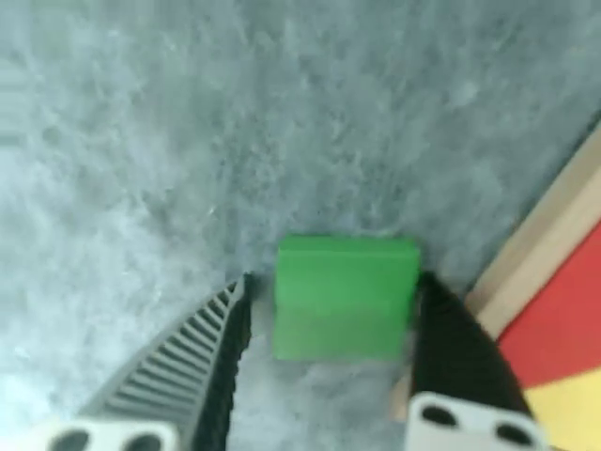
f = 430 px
**Question:** distance camera the green square near (x=345, y=296)
**Answer:** 11 cm

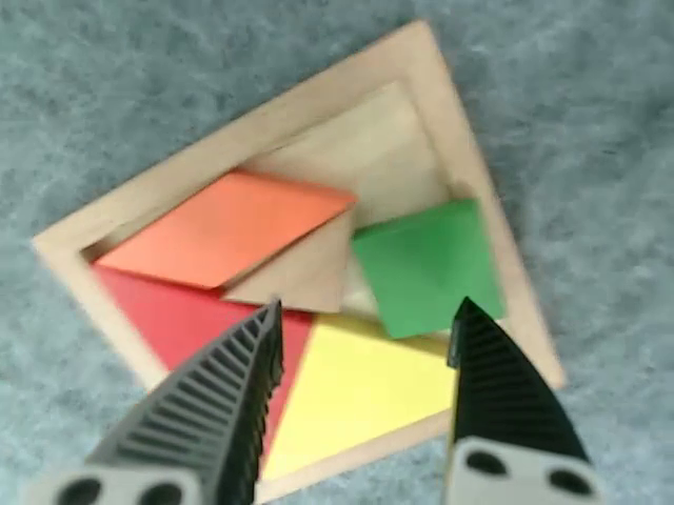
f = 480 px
**Question:** distance camera the green square near (x=427, y=262)
**Answer:** 13 cm

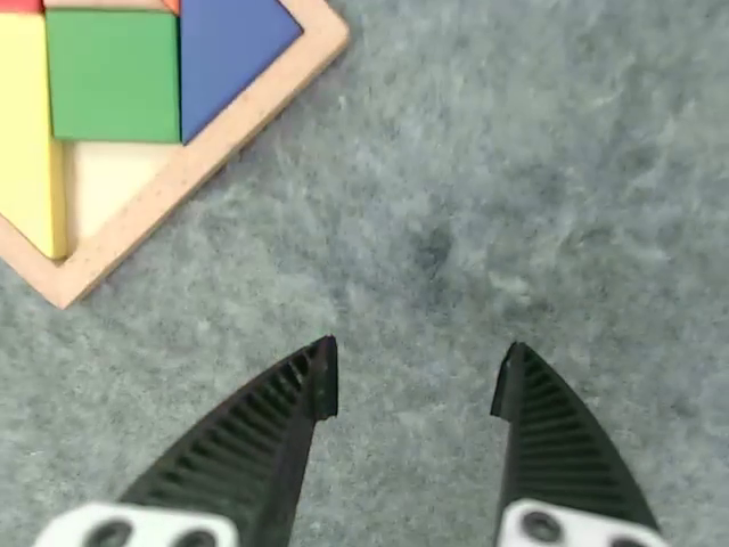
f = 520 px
**Question:** distance camera the surface at (x=293, y=332)
**Answer:** 17 cm

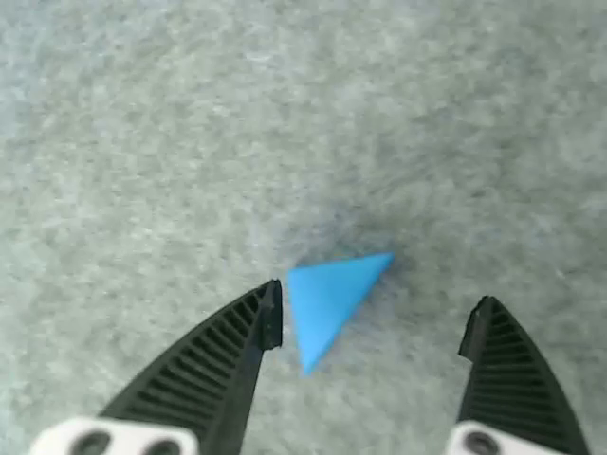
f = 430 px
**Question:** distance camera the surface at (x=391, y=99)
**Answer:** 14 cm

